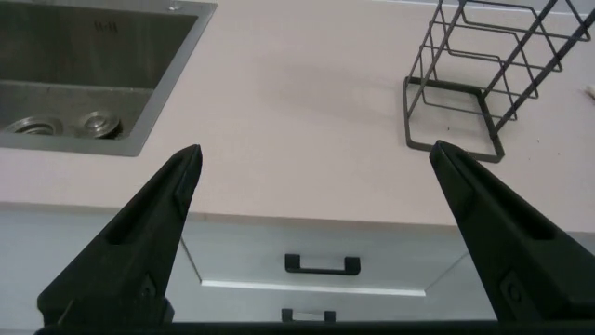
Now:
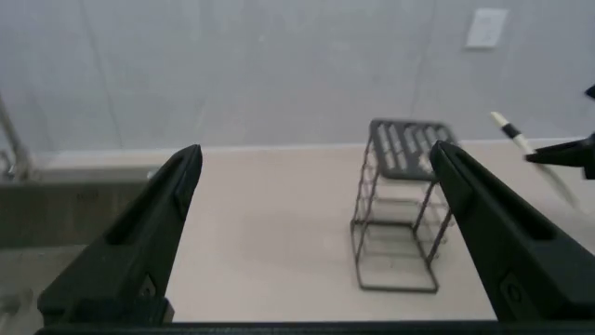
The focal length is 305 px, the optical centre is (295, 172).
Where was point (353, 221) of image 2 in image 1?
[408, 79]
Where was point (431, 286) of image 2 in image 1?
[494, 153]
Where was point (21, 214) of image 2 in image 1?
[42, 43]
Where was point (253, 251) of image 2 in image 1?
[286, 94]
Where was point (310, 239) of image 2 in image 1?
[354, 91]
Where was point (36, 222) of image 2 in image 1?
[59, 55]
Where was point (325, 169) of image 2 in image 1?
[380, 24]
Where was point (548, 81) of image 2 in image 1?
out of view
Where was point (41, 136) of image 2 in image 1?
out of view
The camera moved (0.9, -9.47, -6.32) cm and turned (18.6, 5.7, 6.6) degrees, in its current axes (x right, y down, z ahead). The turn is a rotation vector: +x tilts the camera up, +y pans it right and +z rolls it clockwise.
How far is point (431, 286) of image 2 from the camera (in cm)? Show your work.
In image 1: (494, 153)
Lens distortion: small
Without the rotation = (494, 153) rotated by (-18.6, -5.7, -6.6) degrees = (459, 231)
Shift in y = 231 - 286 = -55 px
Pixels from centre = 231 - 172 = 59 px
Depth = (focal length · move down - pixels from centre · move ahead) / shift = (305 · (-9.47) - 59 · (-6.32)) / (-55) = (-2888.35 - (-372.88)) / (-55) = -2515.47 / (-55) = 45.7 cm
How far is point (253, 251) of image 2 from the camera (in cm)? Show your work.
In image 1: (286, 94)
Lens distortion: small
Without the rotation = (286, 94) rotated by (-18.6, -5.7, -6.6) degrees = (253, 198)
Shift in y = 198 - 251 = -53 px
Pixels from centre = 198 - 172 = 26 px
Depth = (focal length · move down - pixels from centre · move ahead) / shift = (305 · (-9.47) - 26 · (-6.32)) / (-53) = (-2888.35 - (-164.32)) / (-53) = -2724.03 / (-53) = 51.4 cm
